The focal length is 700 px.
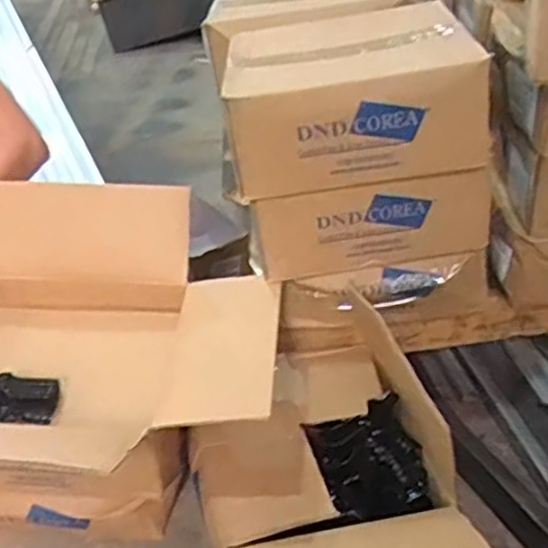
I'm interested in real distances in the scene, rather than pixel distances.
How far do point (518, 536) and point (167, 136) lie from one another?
1425 millimetres

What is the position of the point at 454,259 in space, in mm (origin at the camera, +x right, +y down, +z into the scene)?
(246, -20, 958)

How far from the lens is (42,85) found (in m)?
1.797

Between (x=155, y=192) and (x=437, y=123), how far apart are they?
1.299 ft

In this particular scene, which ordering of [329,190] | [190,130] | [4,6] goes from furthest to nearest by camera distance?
[4,6]
[190,130]
[329,190]

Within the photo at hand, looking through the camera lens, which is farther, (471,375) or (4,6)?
(4,6)

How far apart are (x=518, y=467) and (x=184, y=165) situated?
1.287m

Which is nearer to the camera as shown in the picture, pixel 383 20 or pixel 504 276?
pixel 383 20

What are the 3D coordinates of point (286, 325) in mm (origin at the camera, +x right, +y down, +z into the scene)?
(19, 77, 1054)

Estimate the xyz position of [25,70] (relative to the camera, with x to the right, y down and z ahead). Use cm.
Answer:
(-67.5, -55.2, 192.6)

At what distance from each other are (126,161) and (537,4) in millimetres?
1454

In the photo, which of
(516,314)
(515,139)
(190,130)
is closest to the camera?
(515,139)

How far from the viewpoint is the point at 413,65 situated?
2.709ft

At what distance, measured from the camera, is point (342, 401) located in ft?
3.209

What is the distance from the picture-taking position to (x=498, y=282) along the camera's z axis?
105.8 centimetres

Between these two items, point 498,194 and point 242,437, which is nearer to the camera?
point 242,437

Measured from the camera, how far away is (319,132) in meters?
0.830

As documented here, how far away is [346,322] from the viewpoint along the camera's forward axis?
1.045 meters

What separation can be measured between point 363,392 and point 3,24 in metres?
1.906

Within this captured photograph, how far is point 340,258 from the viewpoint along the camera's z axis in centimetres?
94.1

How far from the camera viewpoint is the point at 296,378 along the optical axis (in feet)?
3.343

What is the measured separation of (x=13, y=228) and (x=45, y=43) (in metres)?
1.959

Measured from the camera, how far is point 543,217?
959 mm
